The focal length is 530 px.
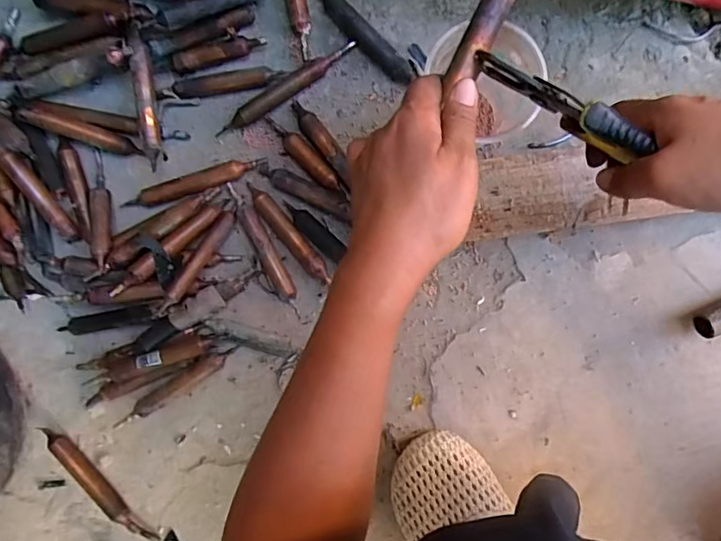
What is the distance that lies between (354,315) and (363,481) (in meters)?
0.101

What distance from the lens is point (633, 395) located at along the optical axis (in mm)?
505

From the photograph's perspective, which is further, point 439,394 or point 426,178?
point 439,394

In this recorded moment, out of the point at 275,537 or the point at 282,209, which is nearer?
the point at 275,537

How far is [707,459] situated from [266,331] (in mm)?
454

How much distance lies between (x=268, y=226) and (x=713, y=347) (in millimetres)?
453

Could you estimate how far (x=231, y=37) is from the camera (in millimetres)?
503

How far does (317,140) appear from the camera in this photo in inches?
20.17

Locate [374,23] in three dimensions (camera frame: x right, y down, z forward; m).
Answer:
(0.014, -0.240, 0.513)

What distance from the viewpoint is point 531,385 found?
51.4 centimetres

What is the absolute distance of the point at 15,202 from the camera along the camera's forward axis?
521 millimetres

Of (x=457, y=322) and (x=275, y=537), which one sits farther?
(x=457, y=322)

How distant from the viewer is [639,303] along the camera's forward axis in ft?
1.638

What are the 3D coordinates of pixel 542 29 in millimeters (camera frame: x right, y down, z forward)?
(175, -232, 498)

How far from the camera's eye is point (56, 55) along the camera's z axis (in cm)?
51.3

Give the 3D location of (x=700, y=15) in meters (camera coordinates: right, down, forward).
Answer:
(0.337, -0.253, 0.505)

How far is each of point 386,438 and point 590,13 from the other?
1.513 feet

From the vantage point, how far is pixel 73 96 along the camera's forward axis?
0.519 m

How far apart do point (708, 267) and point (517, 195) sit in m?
0.210

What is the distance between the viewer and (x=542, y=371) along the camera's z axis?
51.2 centimetres

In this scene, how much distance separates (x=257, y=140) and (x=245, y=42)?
0.091 meters
